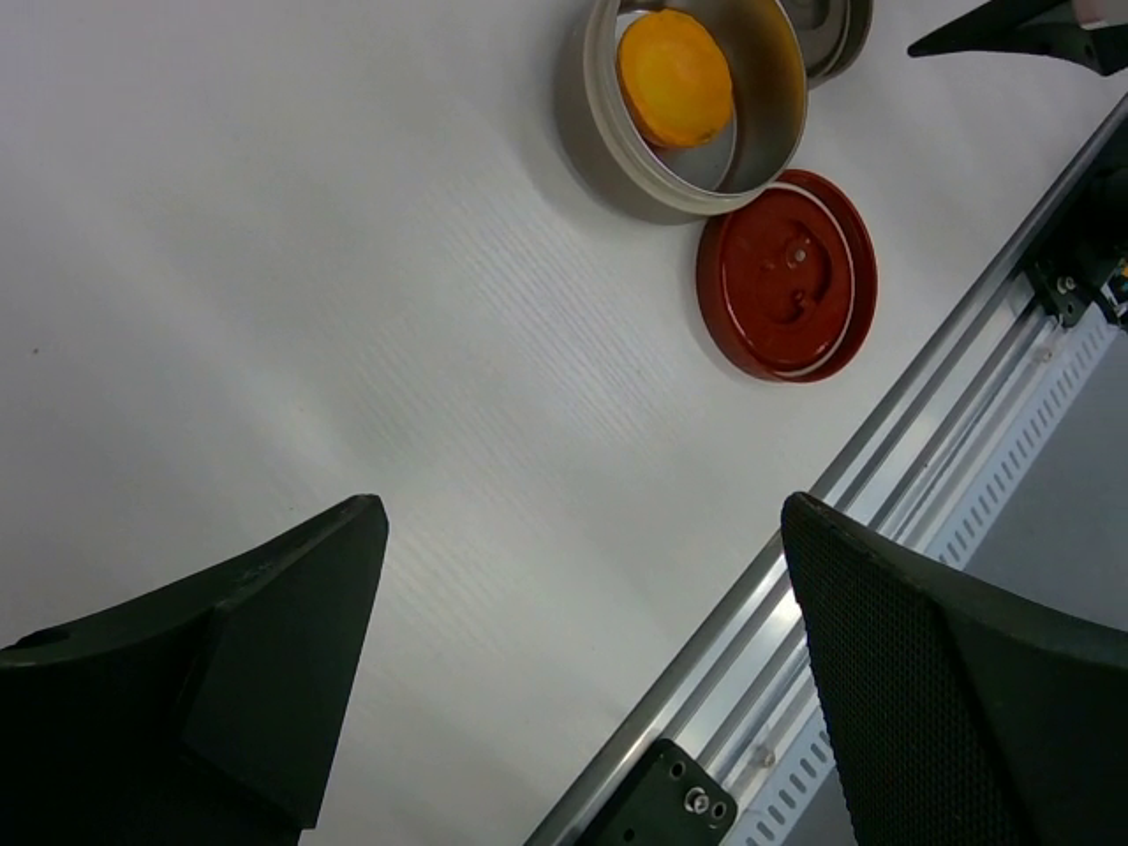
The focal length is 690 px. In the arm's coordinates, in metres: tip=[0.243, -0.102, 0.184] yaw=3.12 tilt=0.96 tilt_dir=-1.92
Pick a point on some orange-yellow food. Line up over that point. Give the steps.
Orange-yellow food: pixel (675, 76)
Going straight down, the gripper lands at: (423, 473)
Error right in the image ~ 0.111 m
Error up in the image ~ 0.184 m
Image right, in the arm's axes = (cos(yaw), sin(yaw)) = (cos(3.12), sin(3.12)) = (-1.000, 0.022)
Image up, in the arm's axes = (-sin(yaw), cos(yaw)) = (-0.022, -1.000)
Move = error right * image right + error up * image up = 0.111 * (-1.000, 0.022) + 0.184 * (-0.022, -1.000) = (-0.115, -0.182) m
New position = tip + move = (0.243, -0.102) + (-0.115, -0.182) = (0.128, -0.284) m
Length of the move = sqrt((-0.115)**2 + (-0.182)**2) = 0.215 m
Lined up before moving (within 0.02 m)? 0.215 >= 0.02, so no
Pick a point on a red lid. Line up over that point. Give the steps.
Red lid: pixel (788, 274)
Going straight down, the gripper lands at: (423, 473)
Error right in the image ~ 0.205 m
Error up in the image ~ 0.107 m
Image right, in the arm's axes = (cos(yaw), sin(yaw)) = (cos(3.12), sin(3.12)) = (-1.000, 0.022)
Image up, in the arm's axes = (-sin(yaw), cos(yaw)) = (-0.022, -1.000)
Move = error right * image right + error up * image up = 0.205 * (-1.000, 0.022) + 0.107 * (-0.022, -1.000) = (-0.207, -0.102) m
New position = tip + move = (0.243, -0.102) + (-0.207, -0.102) = (0.036, -0.204) m
Length of the move = sqrt((-0.207)**2 + (-0.102)**2) = 0.231 m
Lined up before moving (within 0.02 m)? 0.231 >= 0.02, so no
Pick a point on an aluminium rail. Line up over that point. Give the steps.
Aluminium rail: pixel (917, 423)
Going straight down, the gripper lands at: (423, 473)
Error right in the image ~ 0.321 m
Error up in the image ~ 0.023 m
Image right, in the arm's axes = (cos(yaw), sin(yaw)) = (cos(3.12), sin(3.12)) = (-1.000, 0.022)
Image up, in the arm's axes = (-sin(yaw), cos(yaw)) = (-0.022, -1.000)
Move = error right * image right + error up * image up = 0.321 * (-1.000, 0.022) + 0.023 * (-0.022, -1.000) = (-0.322, -0.016) m
New position = tip + move = (0.243, -0.102) + (-0.322, -0.016) = (-0.079, -0.118) m
Length of the move = sqrt((-0.322)**2 + (-0.016)**2) = 0.322 m
Lined up before moving (within 0.02 m)? 0.322 >= 0.02, so no
